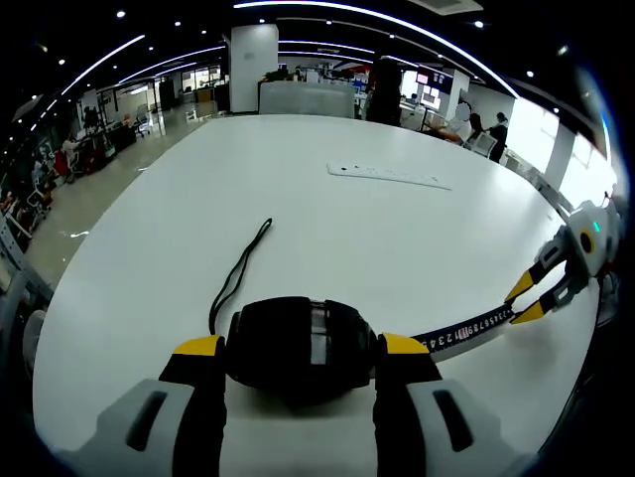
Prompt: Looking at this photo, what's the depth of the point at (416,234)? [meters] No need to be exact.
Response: Looks like 0.28 m.

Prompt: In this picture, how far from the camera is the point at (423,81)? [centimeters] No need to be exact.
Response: 310 cm or so.

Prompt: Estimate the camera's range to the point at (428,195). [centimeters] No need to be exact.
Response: Looks like 37 cm.

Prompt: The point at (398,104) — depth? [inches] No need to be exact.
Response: The point at (398,104) sits about 96 in away.

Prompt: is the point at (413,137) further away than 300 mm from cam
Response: yep

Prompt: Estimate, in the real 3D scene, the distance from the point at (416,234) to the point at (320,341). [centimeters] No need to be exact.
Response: Looks like 25 cm.

